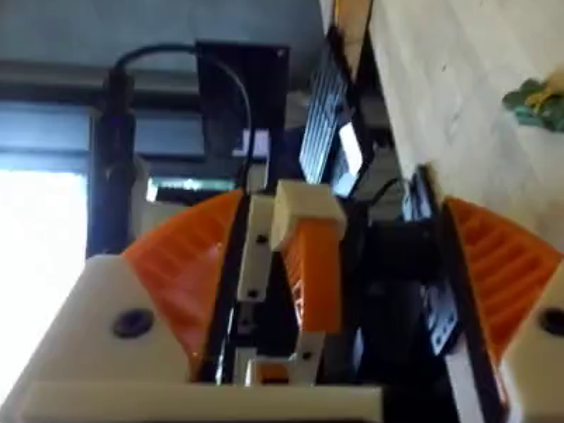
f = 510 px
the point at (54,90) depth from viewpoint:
3.70 metres
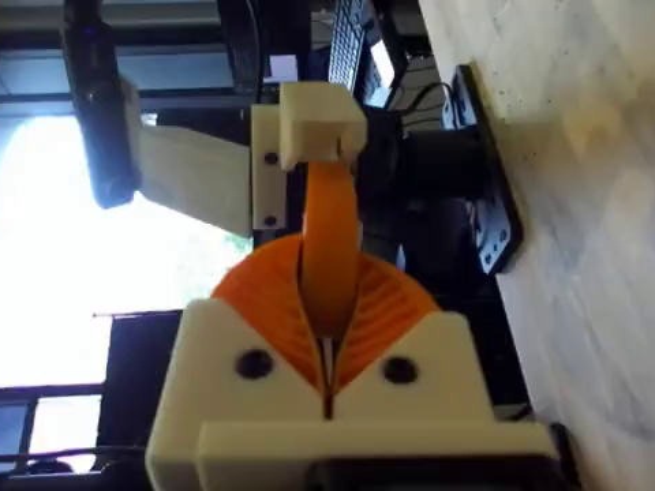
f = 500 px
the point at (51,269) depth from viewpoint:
2.58 metres
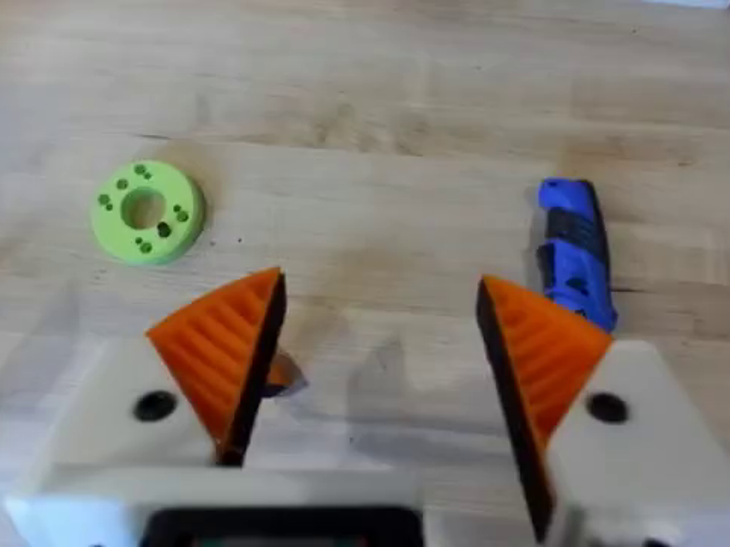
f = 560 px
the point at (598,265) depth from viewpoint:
0.42 metres
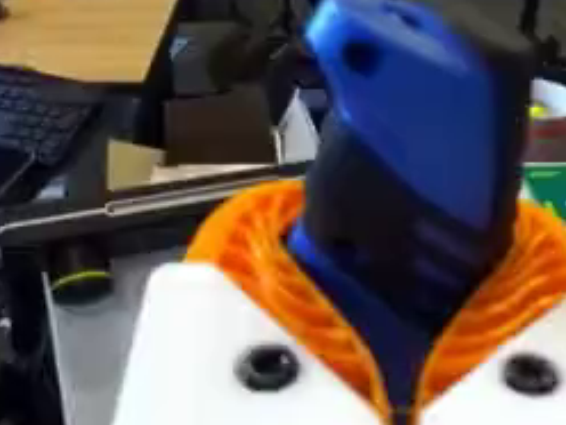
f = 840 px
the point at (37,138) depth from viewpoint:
0.91 metres
